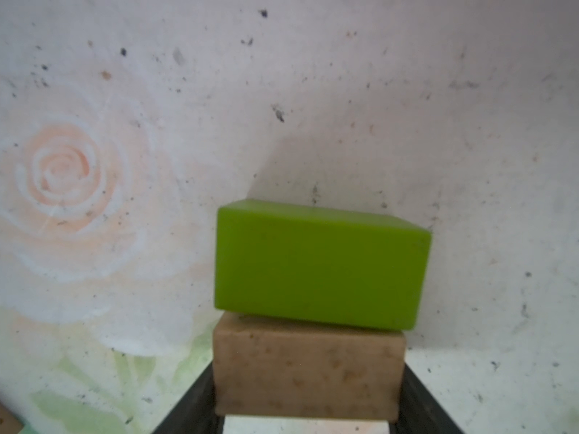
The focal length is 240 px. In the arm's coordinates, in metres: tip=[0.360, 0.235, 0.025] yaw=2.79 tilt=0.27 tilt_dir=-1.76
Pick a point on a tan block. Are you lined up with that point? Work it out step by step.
Tan block: at (306, 371)
Spot straight below the gripper: (304, 368)
Error right in the image ≈ 0.002 m
Error up in the image ≈ 0.013 m
Image right, in the arm's axes = (cos(yaw), sin(yaw)) = (cos(2.79), sin(2.79)) = (-0.939, 0.344)
Image up, in the arm's axes = (-sin(yaw), cos(yaw)) = (-0.344, -0.939)
Move = error right * image right + error up * image up = 0.002 * (-0.939, 0.344) + 0.013 * (-0.344, -0.939) = (-0.006, -0.012) m
New position = tip + move = (0.360, 0.235) + (-0.006, -0.012) = (0.354, 0.223) m
Length of the move = sqrt((-0.006)^2 + (-0.012)^2) = 0.013 m
Lined up (within 0.02 m)? 0.013 < 0.02, so yes
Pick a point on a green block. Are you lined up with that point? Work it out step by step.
Green block: at (320, 267)
Spot straight below the gripper: (304, 368)
Error right in the image ≈ 0.005 m
Error up in the image ≈ 0.044 m
Image right, in the arm's axes = (cos(yaw), sin(yaw)) = (cos(2.79), sin(2.79)) = (-0.939, 0.344)
Image up, in the arm's axes = (-sin(yaw), cos(yaw)) = (-0.344, -0.939)
Move = error right * image right + error up * image up = 0.005 * (-0.939, 0.344) + 0.044 * (-0.344, -0.939) = (-0.020, -0.040) m
New position = tip + move = (0.360, 0.235) + (-0.020, -0.040) = (0.340, 0.195) m
Length of the move = sqrt((-0.020)^2 + (-0.040)^2) = 0.045 m
Lined up (within 0.02 m)? 0.045 >= 0.02, so no
